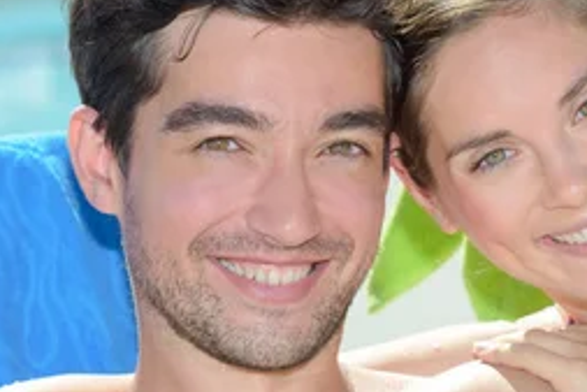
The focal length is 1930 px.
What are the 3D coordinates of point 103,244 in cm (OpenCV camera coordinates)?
(-28, 7, 279)

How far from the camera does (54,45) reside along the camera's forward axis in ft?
34.2

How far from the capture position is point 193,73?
2.15 meters

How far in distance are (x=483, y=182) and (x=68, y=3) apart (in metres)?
0.56

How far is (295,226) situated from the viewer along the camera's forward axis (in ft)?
6.76

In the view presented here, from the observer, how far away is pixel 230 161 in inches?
83.2

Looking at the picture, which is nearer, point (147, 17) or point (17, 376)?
point (147, 17)

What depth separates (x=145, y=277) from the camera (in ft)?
7.19

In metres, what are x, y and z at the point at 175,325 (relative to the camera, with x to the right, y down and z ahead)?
(-0.13, 0.15, 2.18)

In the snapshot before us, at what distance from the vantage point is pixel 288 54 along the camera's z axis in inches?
83.9

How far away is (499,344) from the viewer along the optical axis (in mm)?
2233

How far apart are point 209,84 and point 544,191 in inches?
15.4

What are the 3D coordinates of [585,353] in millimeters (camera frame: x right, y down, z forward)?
(329, 177, 2158)

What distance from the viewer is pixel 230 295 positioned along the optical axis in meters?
2.11

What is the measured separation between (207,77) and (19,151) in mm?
761

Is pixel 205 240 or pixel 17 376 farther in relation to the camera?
pixel 17 376

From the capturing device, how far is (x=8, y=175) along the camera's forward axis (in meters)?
2.80

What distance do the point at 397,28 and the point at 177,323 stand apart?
426mm

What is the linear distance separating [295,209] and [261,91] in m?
0.14

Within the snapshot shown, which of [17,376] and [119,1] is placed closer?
[119,1]

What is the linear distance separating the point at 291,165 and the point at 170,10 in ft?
0.76
